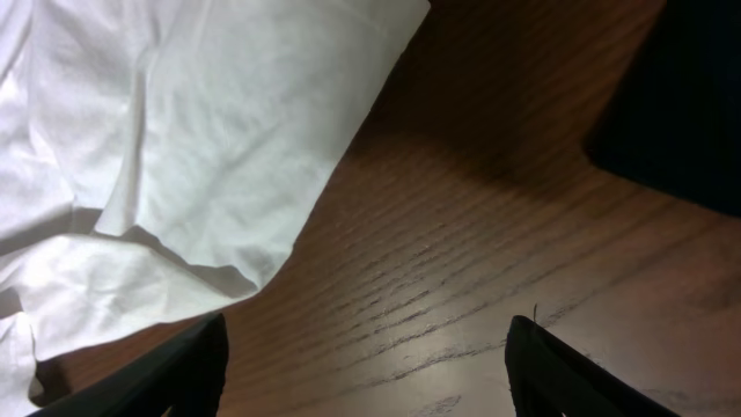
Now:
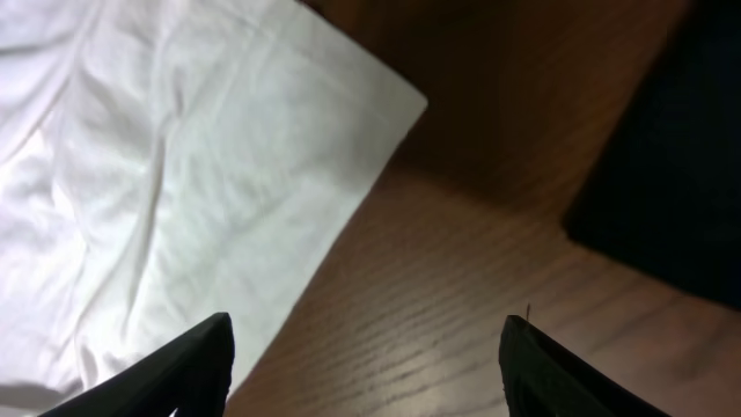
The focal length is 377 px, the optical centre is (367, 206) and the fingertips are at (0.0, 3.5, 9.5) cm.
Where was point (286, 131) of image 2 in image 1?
[274, 53]
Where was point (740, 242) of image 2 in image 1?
out of view
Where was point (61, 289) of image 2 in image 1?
[48, 239]
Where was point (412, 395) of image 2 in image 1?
[420, 336]
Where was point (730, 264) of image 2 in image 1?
out of view
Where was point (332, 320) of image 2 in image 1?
[333, 262]
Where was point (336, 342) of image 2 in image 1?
[338, 284]
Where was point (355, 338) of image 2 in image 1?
[359, 280]
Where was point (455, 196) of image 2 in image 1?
[463, 119]
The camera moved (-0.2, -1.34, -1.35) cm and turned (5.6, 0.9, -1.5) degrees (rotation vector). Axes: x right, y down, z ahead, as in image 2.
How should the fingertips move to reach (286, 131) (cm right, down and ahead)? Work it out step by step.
Same point in image 1: (274, 53)
Lens distortion: small
With the camera's turn undone = (274, 53) rotated by (-5.6, -0.9, 1.5) degrees = (274, 92)
Parallax in y = 92 - 131 = -39 px
Pixels from centre = 92 - 206 = -114 px
Depth = (focal length * move down - pixels from centre * move ahead) / parallax = (377 * (-1.34) - (-114) * (-1.35)) / (-39) = (-505.18 - 153.9) / (-39) = -659.08 / (-39) = 16.9 cm
Right of the camera = (x - centre x) * depth / focal length = (286 - 367) * 16.9 / 377 = -3.6 cm
Down from the camera = (y - centre y) * depth / focal length = (131 - 206) * 16.9 / 377 = -3.4 cm
From the fingertips = (right, down, depth) - fingertips = (-3.6, -3.4, 16.9) - (0.0, 3.5, 9.5) = (-3.6, -6.9, 7.4) cm
Between the fingers? no
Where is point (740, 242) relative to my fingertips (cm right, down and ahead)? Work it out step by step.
Same point in image 1: out of view, so can't triangulate
Depth by eye ≈ 12.5 cm
Right of the camera = (x - centre x) * depth / focal length = (740 - 367) * 12.5 / 377 = 12.4 cm
Down from the camera = (y - centre y) * depth / focal length = (242 - 206) * 12.5 / 377 = 1.2 cm
From the fingertips = (right, down, depth) - fingertips = (12.4, 1.2, 12.5) - (0.0, 3.5, 9.5) = (12.4, -2.3, 3.0) cm
Between the fingers? no
